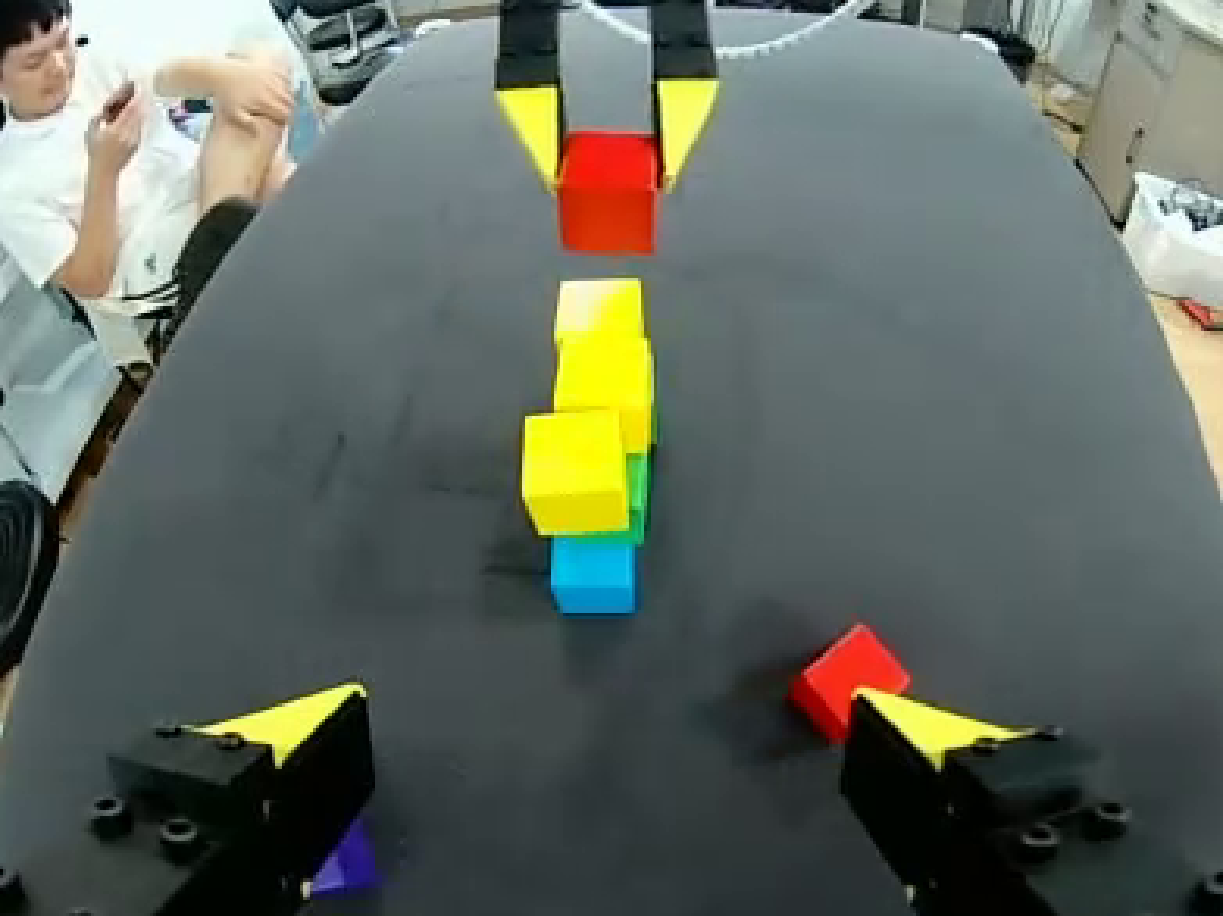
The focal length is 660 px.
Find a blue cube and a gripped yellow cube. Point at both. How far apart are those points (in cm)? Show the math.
Blue cube: at (592, 570), depth: about 24.4 cm
Gripped yellow cube: at (598, 304), depth: about 23.7 cm
Gap across the image: about 9.8 cm
Depth gap = 24.4 - 23.7 = 0.7 cm
Total distance = sqrt(gap across the image^2 + depth gap^2) = sqrt(9.8^2 + 0.7^2) = 9.8 cm
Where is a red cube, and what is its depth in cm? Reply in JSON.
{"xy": [608, 195], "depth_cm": 19.3}
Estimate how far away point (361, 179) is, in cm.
47.6
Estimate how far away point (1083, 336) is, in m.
0.32
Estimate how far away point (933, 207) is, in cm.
39.3
